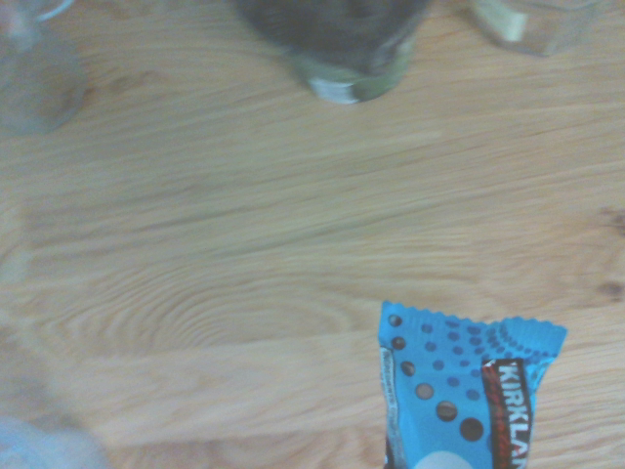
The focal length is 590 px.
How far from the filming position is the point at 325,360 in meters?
0.318

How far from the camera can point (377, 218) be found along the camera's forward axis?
0.323m

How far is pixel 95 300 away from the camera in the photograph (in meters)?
0.332

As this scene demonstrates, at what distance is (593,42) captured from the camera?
320 millimetres

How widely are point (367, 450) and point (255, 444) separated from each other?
5.9 cm

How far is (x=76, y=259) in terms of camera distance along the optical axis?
33.6 cm

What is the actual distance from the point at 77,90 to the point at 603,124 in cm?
28.8

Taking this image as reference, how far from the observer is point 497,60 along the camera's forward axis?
32.4cm

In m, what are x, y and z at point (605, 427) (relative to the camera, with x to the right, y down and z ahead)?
(0.148, 0.100, 0.302)

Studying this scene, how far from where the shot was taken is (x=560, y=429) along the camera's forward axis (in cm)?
30.4

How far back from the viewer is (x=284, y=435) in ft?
1.036

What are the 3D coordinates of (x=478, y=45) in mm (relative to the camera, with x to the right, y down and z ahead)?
(90, -100, 325)

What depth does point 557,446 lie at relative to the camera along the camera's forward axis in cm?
30.3

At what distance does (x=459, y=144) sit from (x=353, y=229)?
74 millimetres

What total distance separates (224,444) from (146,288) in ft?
0.308

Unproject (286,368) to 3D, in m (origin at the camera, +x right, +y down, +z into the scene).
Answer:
(-0.015, 0.075, 0.319)

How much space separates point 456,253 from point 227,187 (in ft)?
0.431

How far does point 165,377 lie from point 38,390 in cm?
7.1
